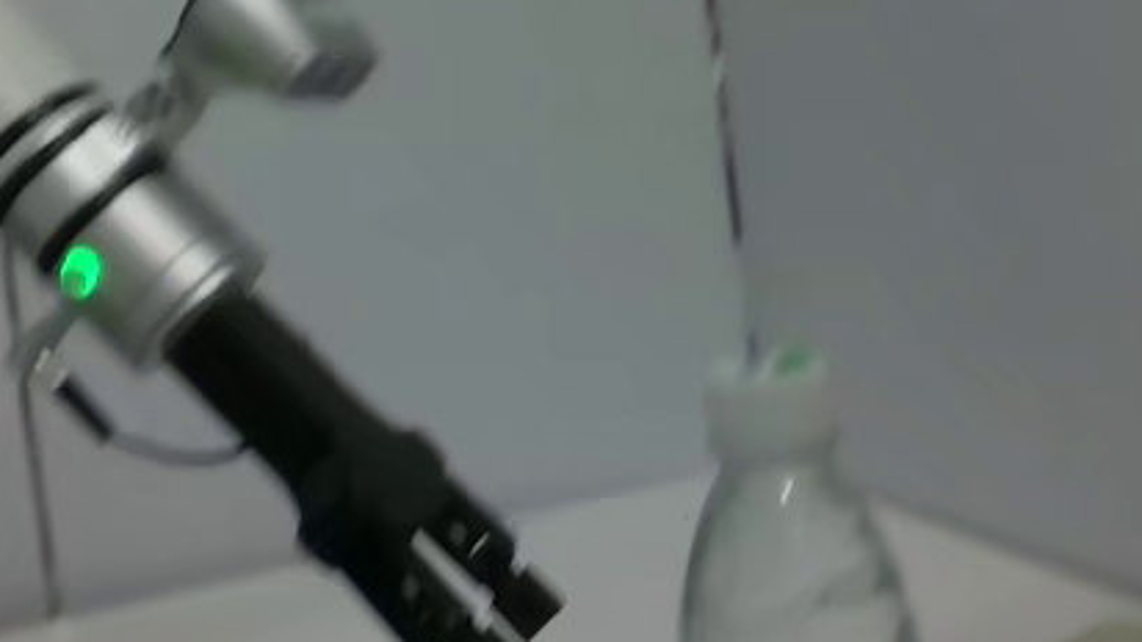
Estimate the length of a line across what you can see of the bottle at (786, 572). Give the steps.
Physical size ≈ 5.1 cm
Edge pixels: (688, 580), (895, 565)
Apparent size = sqrt((895 - 688)^2 + (580 - 565)^2) = 208 px
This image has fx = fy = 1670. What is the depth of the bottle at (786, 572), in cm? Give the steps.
Distance from the camera = focal length * physical size / apparent size = 1670 * 5.1 / 208 = 40.9 cm
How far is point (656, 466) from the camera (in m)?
0.97
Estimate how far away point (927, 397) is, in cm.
83.2
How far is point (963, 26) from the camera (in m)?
0.77
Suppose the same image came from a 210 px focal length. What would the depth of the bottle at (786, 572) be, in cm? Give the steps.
Distance from the camera = focal length * physical size / apparent size = 210 * 5.1 / 208 = 5.1 cm
